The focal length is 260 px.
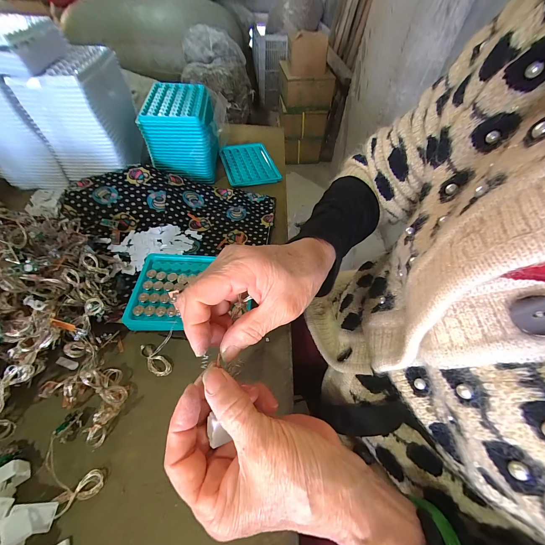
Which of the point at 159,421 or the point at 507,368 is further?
the point at 159,421

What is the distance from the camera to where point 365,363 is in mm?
278

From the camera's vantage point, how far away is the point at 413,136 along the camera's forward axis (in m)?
0.25

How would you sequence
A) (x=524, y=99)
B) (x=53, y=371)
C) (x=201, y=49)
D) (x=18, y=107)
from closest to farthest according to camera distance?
(x=524, y=99) → (x=53, y=371) → (x=18, y=107) → (x=201, y=49)

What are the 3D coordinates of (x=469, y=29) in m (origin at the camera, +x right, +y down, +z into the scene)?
(0.705, -0.867, 0.912)

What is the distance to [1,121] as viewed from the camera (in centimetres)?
33.4

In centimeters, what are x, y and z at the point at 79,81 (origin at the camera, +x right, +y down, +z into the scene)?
(-23.3, -23.0, 30.8)

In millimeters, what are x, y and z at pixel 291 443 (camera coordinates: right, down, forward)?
(11, 99, 148)

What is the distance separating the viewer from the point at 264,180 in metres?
0.47

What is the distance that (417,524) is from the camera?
17.1 centimetres

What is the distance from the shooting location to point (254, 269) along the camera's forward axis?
0.17 metres

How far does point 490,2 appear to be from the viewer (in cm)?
86.9

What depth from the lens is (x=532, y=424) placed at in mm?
122

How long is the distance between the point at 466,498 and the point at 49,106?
0.62 m

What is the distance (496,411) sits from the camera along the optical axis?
0.437 feet

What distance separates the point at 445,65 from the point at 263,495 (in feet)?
4.61

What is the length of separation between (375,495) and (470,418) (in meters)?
0.08

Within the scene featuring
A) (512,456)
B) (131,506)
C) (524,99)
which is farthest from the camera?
(131,506)

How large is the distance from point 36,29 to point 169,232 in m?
0.27

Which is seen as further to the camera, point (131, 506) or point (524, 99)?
point (131, 506)

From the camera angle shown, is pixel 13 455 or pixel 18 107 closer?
pixel 13 455

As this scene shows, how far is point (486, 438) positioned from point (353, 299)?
0.21 metres

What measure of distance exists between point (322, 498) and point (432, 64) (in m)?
1.38
